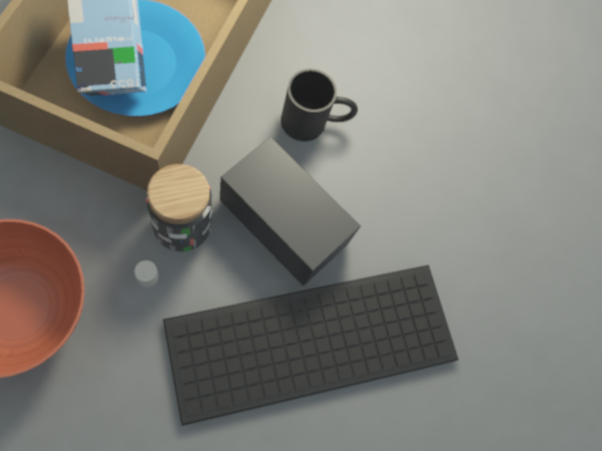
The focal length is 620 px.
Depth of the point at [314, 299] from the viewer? 79.9 cm
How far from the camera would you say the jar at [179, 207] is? 70.8 cm
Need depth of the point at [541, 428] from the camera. 80.4 cm
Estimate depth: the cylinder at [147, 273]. 76.8 cm
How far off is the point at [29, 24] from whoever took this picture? 80.5 cm
